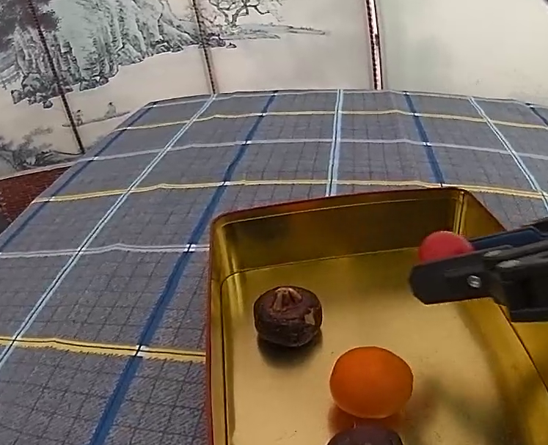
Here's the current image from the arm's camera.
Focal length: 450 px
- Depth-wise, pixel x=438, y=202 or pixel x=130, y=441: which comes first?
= pixel x=130, y=441
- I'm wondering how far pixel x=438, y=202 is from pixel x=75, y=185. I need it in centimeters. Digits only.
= 39.9
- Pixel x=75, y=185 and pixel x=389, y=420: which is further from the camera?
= pixel x=75, y=185
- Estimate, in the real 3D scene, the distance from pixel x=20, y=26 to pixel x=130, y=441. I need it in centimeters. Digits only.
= 143.6
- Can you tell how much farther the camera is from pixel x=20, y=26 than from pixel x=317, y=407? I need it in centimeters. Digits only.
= 97.7
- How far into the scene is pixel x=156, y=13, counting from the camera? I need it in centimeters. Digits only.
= 116.3
